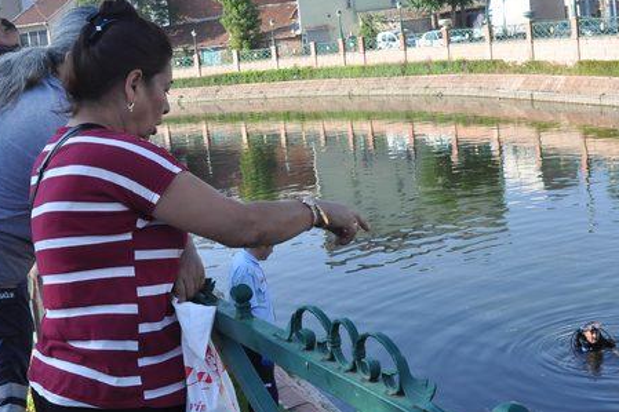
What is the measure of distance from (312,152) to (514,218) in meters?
13.3

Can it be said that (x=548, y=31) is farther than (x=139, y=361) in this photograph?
Yes

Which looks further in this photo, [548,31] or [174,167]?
[548,31]

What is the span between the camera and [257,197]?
884 inches

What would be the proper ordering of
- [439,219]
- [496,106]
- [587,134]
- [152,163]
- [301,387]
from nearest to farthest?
1. [152,163]
2. [301,387]
3. [439,219]
4. [587,134]
5. [496,106]

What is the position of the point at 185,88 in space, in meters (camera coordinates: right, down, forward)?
(-6.89, -6.51, 59.08)

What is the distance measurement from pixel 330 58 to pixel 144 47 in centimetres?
5196

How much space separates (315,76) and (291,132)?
17008 millimetres

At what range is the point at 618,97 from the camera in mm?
31078

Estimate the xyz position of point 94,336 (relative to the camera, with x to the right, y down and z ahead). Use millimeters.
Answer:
(-497, 303, 2467)

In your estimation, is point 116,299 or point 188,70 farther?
point 188,70

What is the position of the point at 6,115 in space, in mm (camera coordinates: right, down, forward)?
(-875, -262, 3070)

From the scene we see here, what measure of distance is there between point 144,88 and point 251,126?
127 feet

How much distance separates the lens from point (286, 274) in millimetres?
14651

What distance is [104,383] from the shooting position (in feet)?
8.16

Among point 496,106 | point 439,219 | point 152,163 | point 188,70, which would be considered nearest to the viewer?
point 152,163

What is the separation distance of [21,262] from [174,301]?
816 millimetres

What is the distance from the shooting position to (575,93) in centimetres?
3392

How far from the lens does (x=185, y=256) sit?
105 inches

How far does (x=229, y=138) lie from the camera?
120 ft

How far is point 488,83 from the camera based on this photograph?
39882 millimetres

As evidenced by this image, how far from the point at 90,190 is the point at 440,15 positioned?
60.5m

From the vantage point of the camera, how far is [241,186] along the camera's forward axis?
2436 cm
